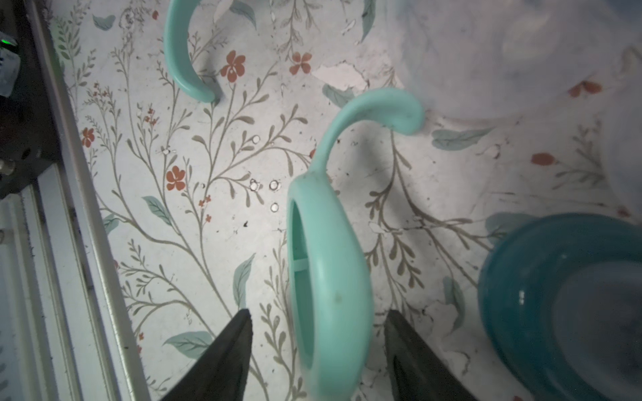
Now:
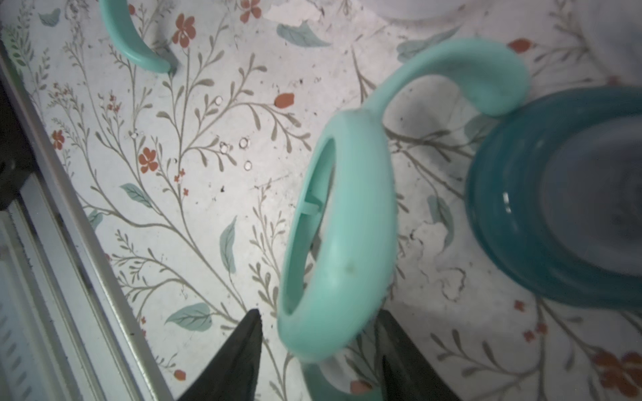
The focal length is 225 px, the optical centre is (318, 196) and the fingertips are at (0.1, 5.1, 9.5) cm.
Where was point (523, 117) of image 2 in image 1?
[544, 228]
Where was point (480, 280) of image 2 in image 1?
[484, 368]
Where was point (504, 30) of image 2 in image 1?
[532, 142]
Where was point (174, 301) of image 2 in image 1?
[176, 323]
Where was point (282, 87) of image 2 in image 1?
[320, 142]
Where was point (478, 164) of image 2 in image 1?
[496, 258]
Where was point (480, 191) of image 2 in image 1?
[495, 284]
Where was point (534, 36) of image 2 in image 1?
[557, 154]
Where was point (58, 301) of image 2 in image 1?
[54, 297]
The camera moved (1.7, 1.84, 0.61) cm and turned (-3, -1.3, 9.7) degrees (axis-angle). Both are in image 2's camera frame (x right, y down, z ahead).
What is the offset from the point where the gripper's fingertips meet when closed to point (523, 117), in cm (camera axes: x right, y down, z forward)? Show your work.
Match in image 1: (544, 228)
Lens distortion: small, but non-square pixels can throw off triangulation
Estimated depth ≈ 7.7 cm
Right of the camera ≈ 7.0 cm
Down from the camera ≈ -2.5 cm
Offset = (right, down, depth) - fingertips = (7.0, -2.5, 7.7) - (0.1, 5.1, 9.5) = (6.9, -7.6, -1.8) cm
Would closing now pinch that exact spot? no
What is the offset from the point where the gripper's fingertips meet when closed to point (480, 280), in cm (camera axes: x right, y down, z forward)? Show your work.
Match in image 1: (484, 368)
Lens distortion: small, but non-square pixels can throw off triangulation
Estimated depth ≈ 9.0 cm
Right of the camera ≈ 6.5 cm
Down from the camera ≈ 3.1 cm
Offset = (right, down, depth) - fingertips = (6.5, 3.1, 9.0) - (0.1, 5.1, 9.5) = (6.4, -2.0, -0.5) cm
Would closing now pinch that exact spot? no
